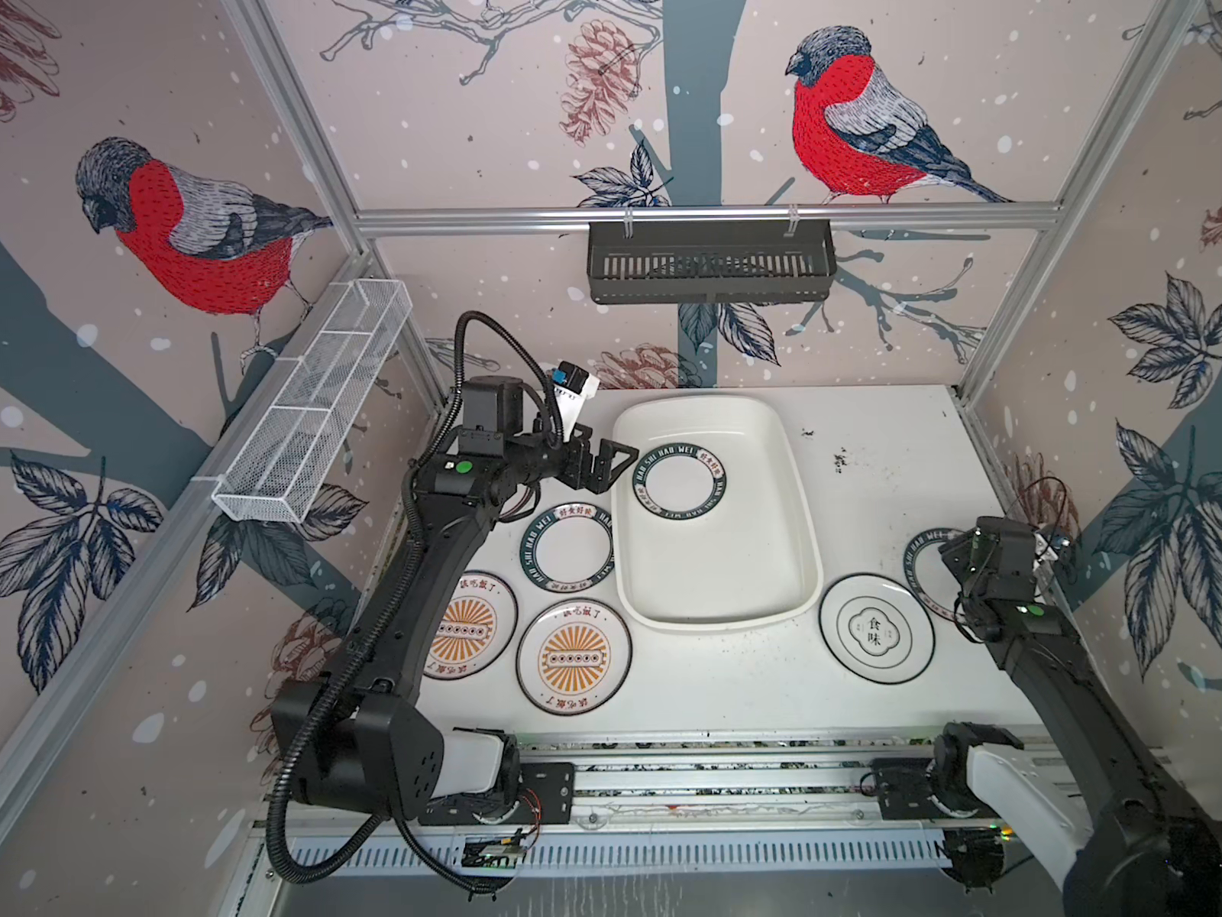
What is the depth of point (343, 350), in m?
0.875
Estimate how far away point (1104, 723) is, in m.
0.480
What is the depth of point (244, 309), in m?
0.748
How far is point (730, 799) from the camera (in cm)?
74.9
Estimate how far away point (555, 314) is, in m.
1.127
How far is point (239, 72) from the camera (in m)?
0.728
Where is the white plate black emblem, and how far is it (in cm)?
(877, 627), 88.6 cm
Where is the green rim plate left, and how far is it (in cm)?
(567, 548), 100.9 cm
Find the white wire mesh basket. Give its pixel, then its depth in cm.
(290, 450), 73.8 cm
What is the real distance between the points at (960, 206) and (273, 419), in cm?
109.5
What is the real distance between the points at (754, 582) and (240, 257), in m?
0.881
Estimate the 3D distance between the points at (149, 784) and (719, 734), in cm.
67.0
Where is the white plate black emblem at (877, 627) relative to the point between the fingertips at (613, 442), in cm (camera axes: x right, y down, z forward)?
40.9, 29.6, 11.2
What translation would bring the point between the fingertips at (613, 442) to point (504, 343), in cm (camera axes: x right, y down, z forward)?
-11.6, -11.7, -11.8
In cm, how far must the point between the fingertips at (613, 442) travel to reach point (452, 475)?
26.6
